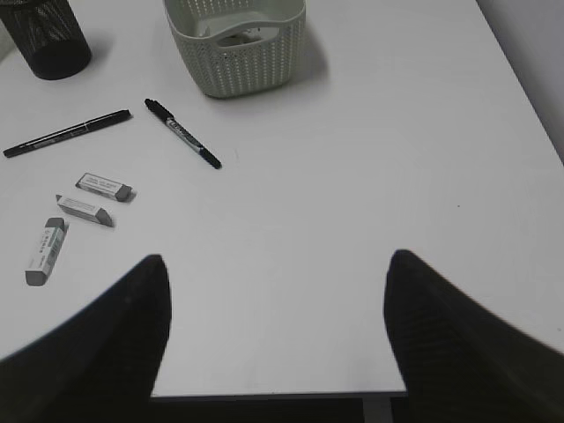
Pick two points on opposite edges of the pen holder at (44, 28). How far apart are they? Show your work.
Actual size ≈ 7.7 cm
Edge pixels: (17, 47), (75, 18)
Size in pixels = sqrt((75 - 17)^2 + (47 - 18)^2) = 65 px
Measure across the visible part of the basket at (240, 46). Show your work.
Actual size ≈ 13.8 cm
Edge pixels: (178, 48), (302, 48)
Size in pixels = 302 - 178 = 124 px
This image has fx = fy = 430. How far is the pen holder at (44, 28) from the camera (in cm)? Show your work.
Distance = focal length * actual size / size in pixels = 430 * 7.7 / 65 = 50.9 cm
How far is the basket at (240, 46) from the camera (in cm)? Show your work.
Distance = focal length * actual size / size in pixels = 430 * 13.8 / 124 = 47.9 cm
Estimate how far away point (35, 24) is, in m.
0.509
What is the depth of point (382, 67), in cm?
53.7
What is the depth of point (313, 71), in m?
0.540
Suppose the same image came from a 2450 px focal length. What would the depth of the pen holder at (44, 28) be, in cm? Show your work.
Distance = focal length * actual size / size in pixels = 2450 * 7.7 / 65 = 290.2 cm
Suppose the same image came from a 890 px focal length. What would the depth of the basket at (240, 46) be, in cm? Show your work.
Distance = focal length * actual size / size in pixels = 890 * 13.8 / 124 = 99.0 cm
